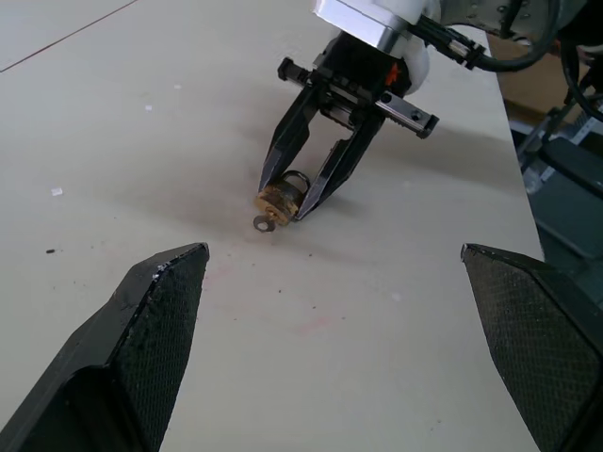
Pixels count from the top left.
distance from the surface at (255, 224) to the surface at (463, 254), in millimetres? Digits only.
125
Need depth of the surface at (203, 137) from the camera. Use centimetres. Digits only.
24.2
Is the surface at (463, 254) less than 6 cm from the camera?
no
